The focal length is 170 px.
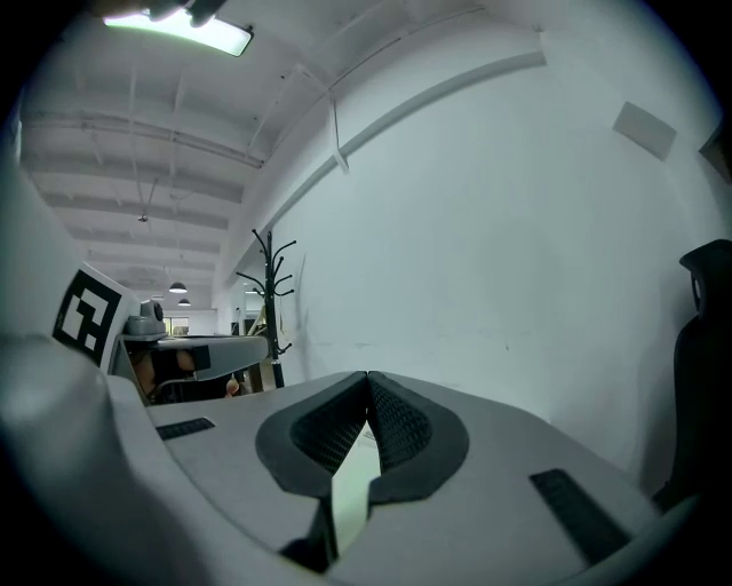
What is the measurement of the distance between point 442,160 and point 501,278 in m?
0.518

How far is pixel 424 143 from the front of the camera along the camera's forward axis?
630mm

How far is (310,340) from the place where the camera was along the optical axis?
1035 mm

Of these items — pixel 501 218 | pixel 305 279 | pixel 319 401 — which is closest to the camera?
pixel 319 401

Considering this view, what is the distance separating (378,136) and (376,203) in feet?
1.519

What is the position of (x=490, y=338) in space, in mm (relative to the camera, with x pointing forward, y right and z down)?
(455, 386, 157)

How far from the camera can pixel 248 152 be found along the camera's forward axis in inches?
70.53

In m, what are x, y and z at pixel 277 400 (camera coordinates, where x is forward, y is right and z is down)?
(0.067, -0.040, 0.052)

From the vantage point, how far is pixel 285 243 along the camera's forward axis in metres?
1.363

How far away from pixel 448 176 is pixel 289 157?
1.662 meters

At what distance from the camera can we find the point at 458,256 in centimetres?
54.0

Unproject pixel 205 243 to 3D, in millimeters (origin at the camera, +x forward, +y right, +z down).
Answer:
(3510, -4170, -1149)

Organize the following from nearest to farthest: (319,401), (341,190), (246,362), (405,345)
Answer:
(319,401) → (246,362) → (405,345) → (341,190)

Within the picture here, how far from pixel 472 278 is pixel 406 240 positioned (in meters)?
0.290

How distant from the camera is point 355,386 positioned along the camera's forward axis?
90 mm

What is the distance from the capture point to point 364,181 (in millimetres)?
838

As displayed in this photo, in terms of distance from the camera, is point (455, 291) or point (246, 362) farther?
point (455, 291)

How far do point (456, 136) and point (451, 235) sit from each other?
456 millimetres

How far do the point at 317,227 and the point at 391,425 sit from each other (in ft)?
3.742

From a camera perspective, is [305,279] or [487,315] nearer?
[487,315]

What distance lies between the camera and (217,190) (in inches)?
98.08

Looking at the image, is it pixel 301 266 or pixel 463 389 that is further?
pixel 301 266

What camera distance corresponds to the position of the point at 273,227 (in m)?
1.588
